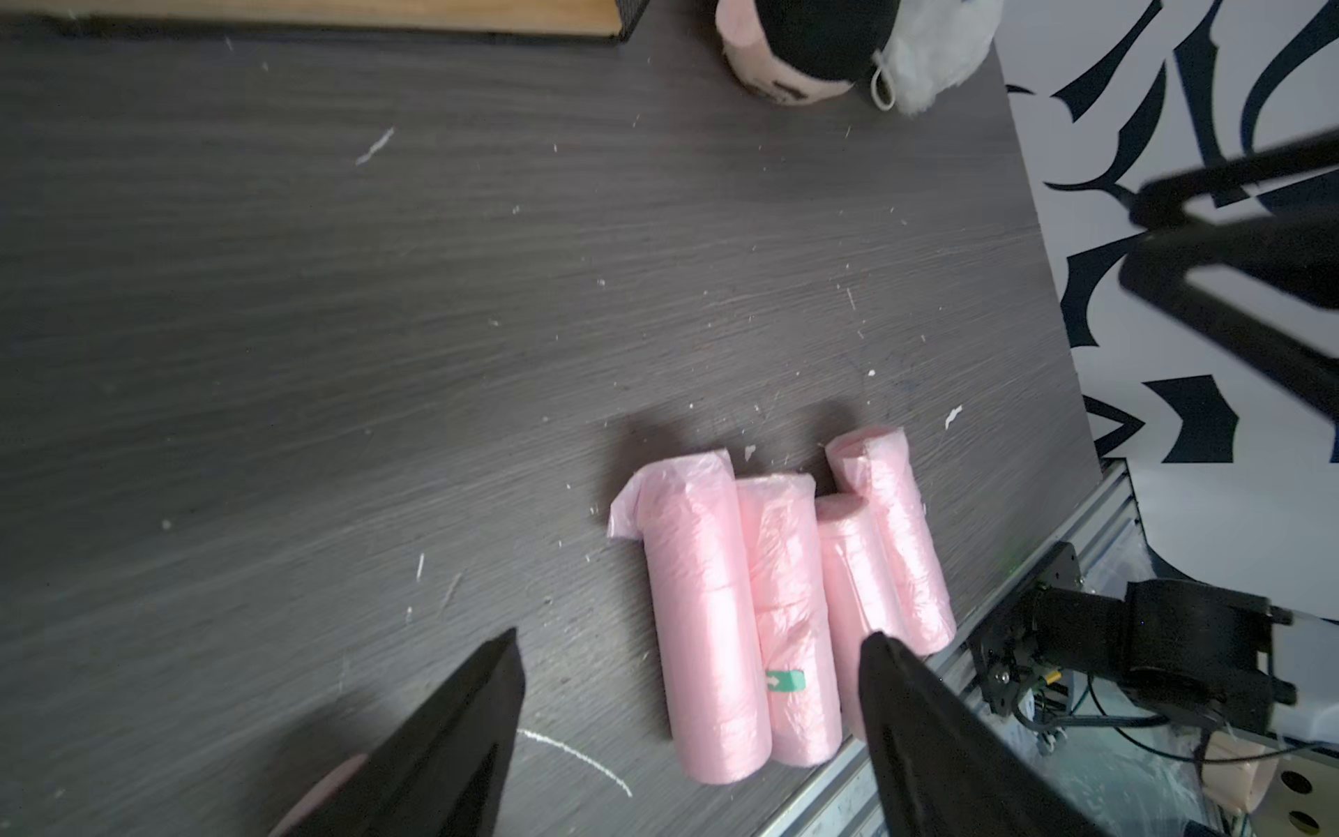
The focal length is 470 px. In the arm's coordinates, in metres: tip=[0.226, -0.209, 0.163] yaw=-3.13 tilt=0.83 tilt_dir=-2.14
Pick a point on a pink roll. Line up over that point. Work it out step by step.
Pink roll: pixel (676, 507)
Spot straight below the gripper: (520, 575)
Offset right in the picture ~ 0.059 m
Offset up in the picture ~ 0.028 m
Picture right, in the arm's axes = (cos(yaw), sin(yaw)) = (cos(-3.13), sin(-3.13)) = (-1.000, -0.012)
Picture up, in the arm's axes = (-sin(yaw), cos(yaw)) = (0.012, -1.000)
Move = offset right * picture right + offset up * picture up = 0.059 * (-1.000, -0.012) + 0.028 * (0.012, -1.000) = (-0.059, -0.029) m
Goal = tip + move = (0.226, -0.209) + (-0.059, -0.029) = (0.167, -0.238) m
Distance to move = sqrt((-0.059)**2 + (-0.029)**2) = 0.066 m
Lined up before moving (within 0.02 m)? 0.066 >= 0.02, so no
